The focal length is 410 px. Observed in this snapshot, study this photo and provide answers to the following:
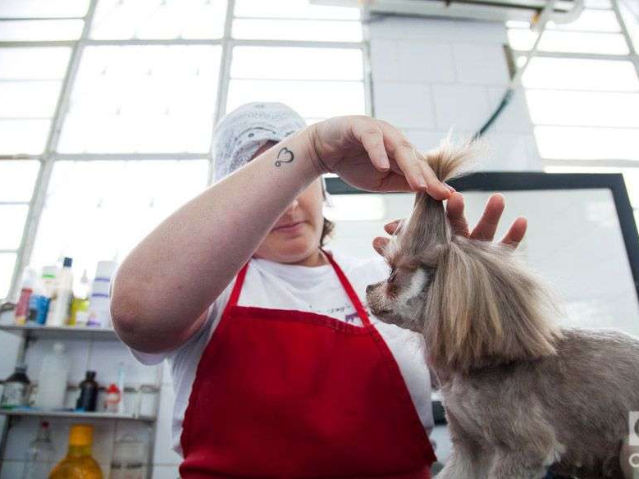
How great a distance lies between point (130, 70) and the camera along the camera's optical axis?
2.70 metres

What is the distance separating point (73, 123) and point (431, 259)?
2.69m

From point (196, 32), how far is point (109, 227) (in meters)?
1.49

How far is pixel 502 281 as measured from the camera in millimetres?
459

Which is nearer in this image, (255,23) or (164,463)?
(164,463)

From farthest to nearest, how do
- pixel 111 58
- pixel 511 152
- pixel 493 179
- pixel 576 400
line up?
pixel 111 58 > pixel 511 152 > pixel 493 179 > pixel 576 400

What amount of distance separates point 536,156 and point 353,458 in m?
2.16

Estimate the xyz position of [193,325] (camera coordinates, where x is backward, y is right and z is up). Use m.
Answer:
(-0.66, -0.20, -0.14)

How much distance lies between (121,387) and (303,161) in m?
1.68

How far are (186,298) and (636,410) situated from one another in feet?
1.66

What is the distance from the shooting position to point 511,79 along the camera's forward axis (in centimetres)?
251

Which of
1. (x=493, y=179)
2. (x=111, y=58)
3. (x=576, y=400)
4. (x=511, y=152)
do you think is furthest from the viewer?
(x=111, y=58)

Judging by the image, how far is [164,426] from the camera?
70.6 inches

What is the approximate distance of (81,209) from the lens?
226 cm

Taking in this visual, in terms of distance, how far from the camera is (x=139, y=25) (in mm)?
2858

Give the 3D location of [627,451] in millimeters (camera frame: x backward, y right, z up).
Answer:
(-393, 303, -209)

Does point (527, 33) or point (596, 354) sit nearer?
point (596, 354)

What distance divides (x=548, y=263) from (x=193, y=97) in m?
2.18

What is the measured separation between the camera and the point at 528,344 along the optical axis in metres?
0.43

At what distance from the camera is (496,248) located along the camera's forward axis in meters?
0.51

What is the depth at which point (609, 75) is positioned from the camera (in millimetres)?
2768

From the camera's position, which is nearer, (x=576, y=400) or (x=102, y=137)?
(x=576, y=400)

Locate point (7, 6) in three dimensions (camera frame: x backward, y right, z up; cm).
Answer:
(-295, -218, 164)
